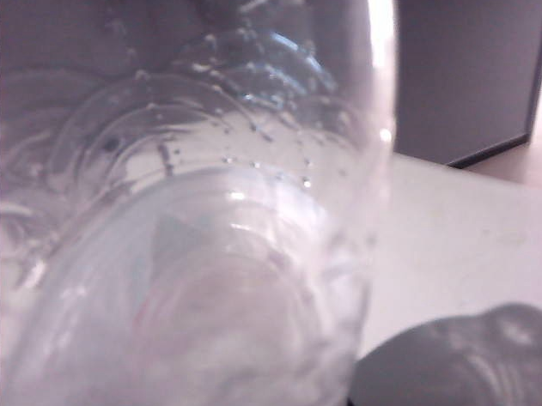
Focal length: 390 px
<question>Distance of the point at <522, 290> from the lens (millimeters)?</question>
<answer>236 millimeters</answer>
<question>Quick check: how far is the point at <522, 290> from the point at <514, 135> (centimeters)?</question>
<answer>213.3 centimeters</answer>
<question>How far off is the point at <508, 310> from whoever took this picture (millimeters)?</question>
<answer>225 millimeters</answer>
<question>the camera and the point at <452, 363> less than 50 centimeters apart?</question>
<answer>yes</answer>
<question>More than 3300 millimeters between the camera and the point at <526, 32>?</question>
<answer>no</answer>
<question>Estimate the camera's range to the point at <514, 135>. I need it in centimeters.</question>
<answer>201.6 centimeters</answer>
